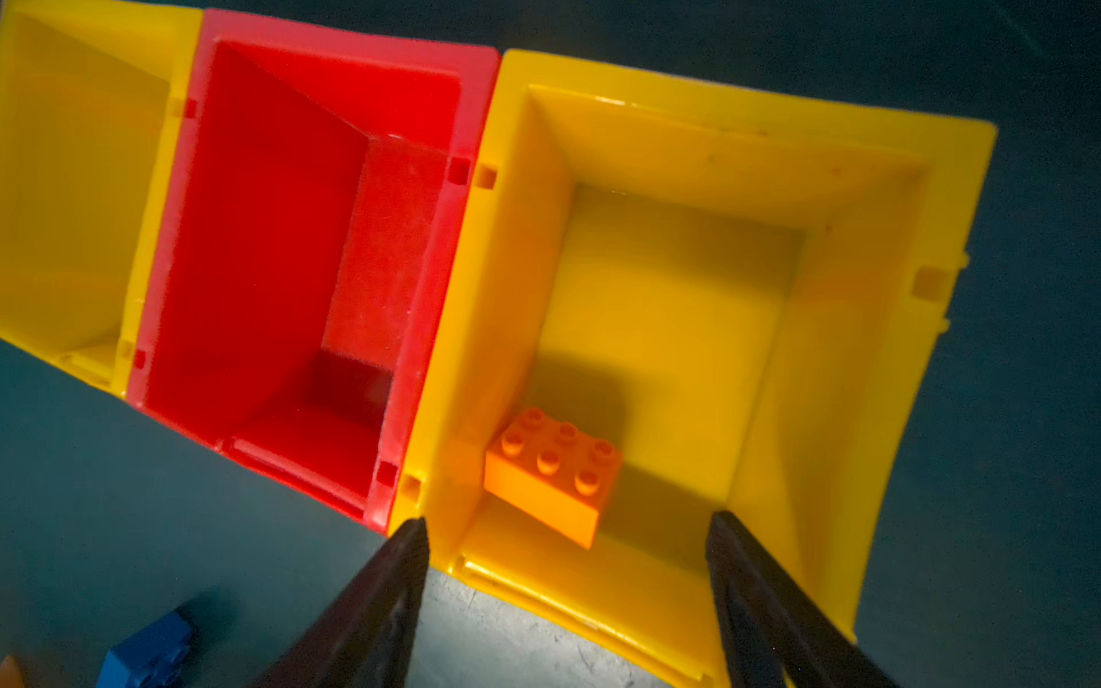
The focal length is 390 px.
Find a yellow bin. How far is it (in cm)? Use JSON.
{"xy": [709, 261], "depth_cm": 16.4}
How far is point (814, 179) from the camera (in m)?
0.113
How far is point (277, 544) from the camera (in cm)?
22.8
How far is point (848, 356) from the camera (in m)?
0.103
